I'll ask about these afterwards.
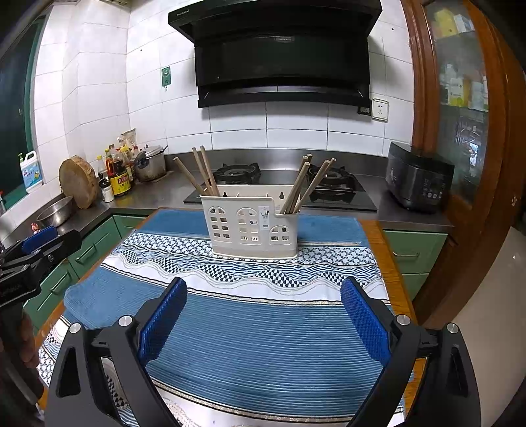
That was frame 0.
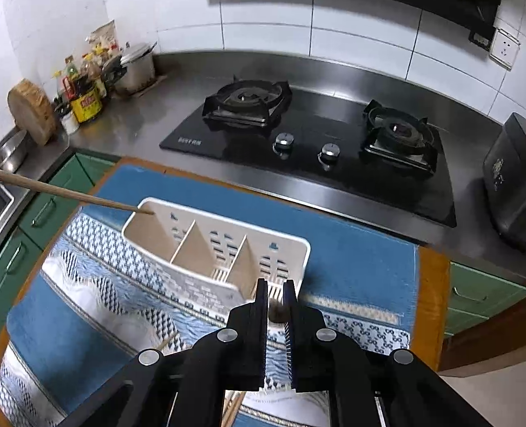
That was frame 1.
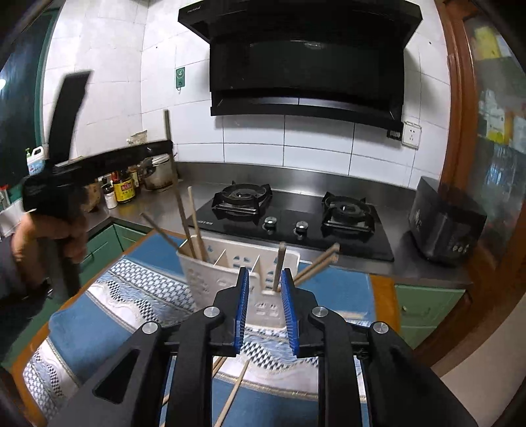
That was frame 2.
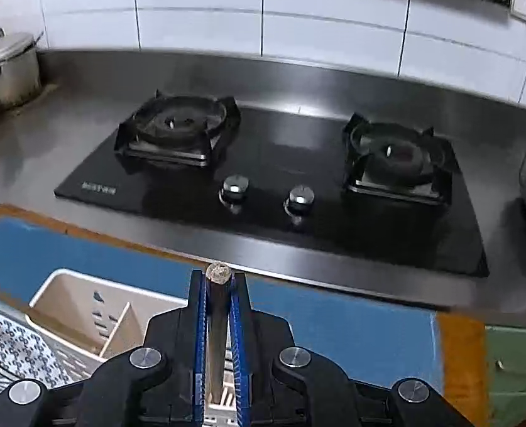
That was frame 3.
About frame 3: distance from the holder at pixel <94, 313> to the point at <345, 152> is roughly 0.594 m
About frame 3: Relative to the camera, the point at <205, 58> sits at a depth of 0.873 m.
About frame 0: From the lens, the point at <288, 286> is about 0.360 m away.
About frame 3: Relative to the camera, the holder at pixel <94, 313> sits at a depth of 0.312 m.
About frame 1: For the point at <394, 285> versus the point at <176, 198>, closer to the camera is the point at <394, 285>.
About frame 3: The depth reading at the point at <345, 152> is 0.768 m.
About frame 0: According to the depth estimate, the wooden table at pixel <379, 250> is 0.437 m from the camera.
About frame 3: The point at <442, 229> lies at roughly 0.603 m from the camera.
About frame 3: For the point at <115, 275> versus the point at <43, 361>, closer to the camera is the point at <43, 361>.
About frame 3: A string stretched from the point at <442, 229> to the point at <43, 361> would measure 0.611 m.
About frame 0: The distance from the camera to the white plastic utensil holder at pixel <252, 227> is 0.395 m.
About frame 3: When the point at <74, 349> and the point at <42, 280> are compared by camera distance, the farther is the point at <42, 280>.
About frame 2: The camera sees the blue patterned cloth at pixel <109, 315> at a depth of 0.319 m.
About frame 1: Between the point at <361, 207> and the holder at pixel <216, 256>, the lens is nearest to the holder at pixel <216, 256>.
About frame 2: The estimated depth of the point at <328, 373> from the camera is 0.048 m.
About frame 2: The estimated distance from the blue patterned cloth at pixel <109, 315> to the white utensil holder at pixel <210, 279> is 0.285 m.
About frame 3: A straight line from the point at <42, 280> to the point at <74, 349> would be 0.268 m long.
